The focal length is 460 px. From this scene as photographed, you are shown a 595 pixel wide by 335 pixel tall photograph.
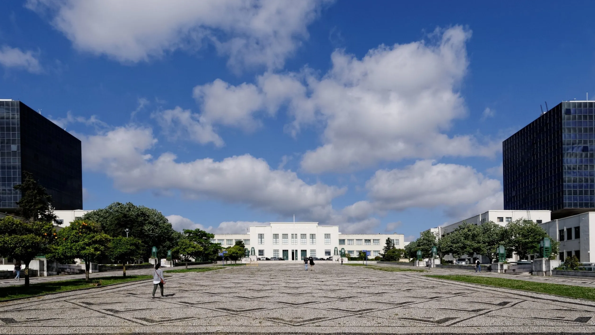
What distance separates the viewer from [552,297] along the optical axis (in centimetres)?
2083

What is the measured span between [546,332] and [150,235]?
73.8m

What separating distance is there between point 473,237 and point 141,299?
210 ft

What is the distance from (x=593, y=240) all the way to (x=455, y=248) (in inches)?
769

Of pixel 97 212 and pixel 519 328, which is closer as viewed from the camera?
pixel 519 328

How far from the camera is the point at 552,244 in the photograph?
69484 millimetres

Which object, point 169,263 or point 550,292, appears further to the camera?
point 169,263

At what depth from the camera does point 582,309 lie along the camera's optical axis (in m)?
16.7

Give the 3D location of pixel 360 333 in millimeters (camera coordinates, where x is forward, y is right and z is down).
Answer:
(12400, 1674, 4445)

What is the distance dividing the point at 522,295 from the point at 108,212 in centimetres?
6992

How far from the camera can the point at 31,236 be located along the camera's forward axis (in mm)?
24163

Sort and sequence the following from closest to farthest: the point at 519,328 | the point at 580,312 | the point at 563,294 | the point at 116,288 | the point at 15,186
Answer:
the point at 519,328 < the point at 580,312 < the point at 563,294 < the point at 116,288 < the point at 15,186

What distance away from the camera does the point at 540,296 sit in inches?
844

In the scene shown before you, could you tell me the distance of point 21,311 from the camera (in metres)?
17.5

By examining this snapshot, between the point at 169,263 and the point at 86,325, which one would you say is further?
the point at 169,263

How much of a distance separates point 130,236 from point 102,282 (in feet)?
145

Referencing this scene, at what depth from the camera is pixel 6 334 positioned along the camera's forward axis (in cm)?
1271

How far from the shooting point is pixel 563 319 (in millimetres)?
14667

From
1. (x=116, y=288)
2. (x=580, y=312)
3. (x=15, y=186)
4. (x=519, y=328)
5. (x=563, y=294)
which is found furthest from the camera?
(x=15, y=186)

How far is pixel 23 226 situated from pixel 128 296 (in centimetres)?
706

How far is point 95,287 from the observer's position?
28.7 metres

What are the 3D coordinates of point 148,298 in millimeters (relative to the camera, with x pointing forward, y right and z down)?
(22046, -7122, 6226)

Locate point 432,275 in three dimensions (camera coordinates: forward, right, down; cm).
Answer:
(4180, 1214, 973)
